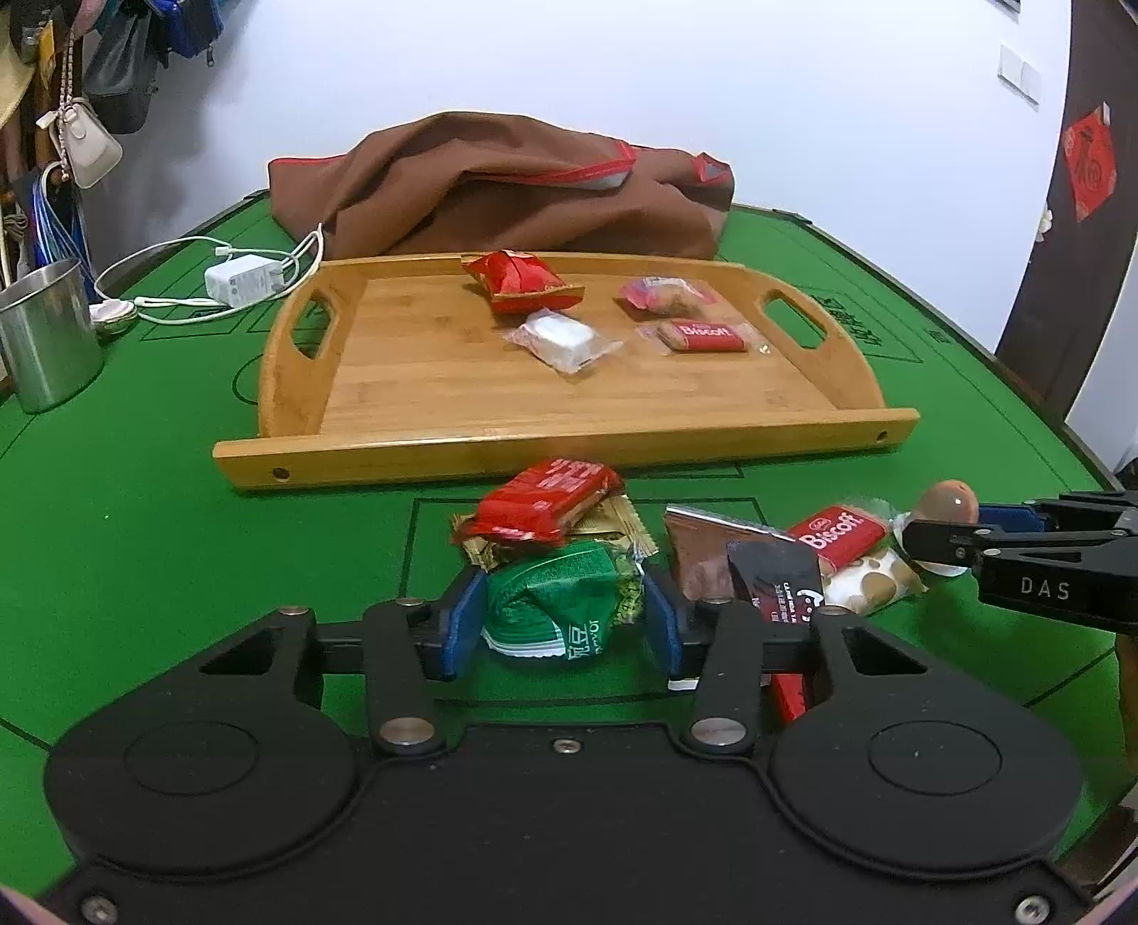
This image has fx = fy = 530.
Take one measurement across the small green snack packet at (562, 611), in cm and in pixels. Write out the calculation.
Actual size ≈ 3.2 cm
Edges: (562, 548), (562, 655)
Size in the image = 655 − 548 = 107 px
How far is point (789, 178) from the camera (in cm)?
82.7
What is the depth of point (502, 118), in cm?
41.1
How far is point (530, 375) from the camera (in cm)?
29.4
